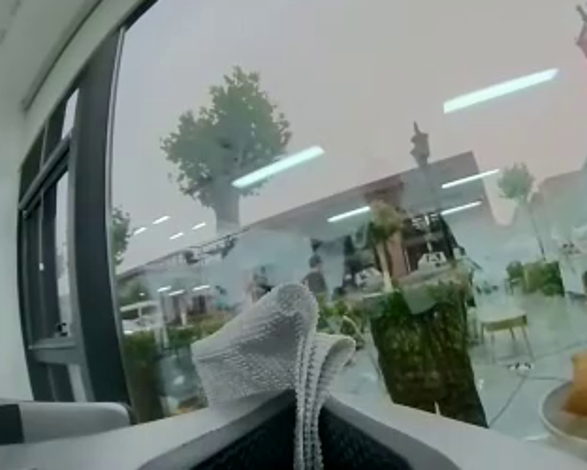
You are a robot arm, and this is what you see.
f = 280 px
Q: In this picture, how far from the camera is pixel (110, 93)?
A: around 40.9 inches
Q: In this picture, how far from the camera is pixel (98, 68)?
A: around 39.7 inches
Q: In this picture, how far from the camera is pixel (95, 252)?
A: around 33.7 inches
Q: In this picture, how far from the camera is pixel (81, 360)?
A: around 28.8 inches
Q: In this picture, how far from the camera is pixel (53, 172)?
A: around 42.3 inches
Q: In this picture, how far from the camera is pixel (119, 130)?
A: around 42.0 inches
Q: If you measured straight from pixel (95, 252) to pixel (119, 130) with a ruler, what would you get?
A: around 21.3 inches
